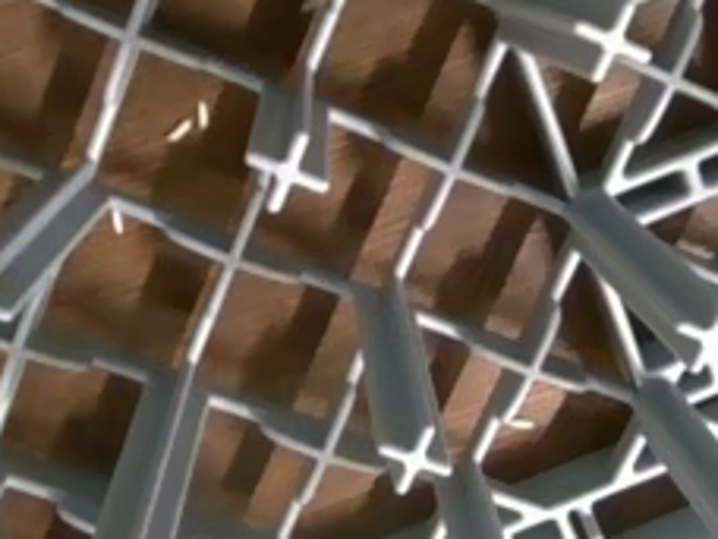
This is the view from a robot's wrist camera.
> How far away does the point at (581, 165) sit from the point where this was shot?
~24.8 centimetres
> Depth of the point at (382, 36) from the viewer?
~24.0 centimetres
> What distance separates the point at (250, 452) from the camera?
~27.3 centimetres
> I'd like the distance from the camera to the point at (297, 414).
~25.6 centimetres
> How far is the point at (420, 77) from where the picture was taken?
~24.4 centimetres
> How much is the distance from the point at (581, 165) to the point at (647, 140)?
~1.7 centimetres
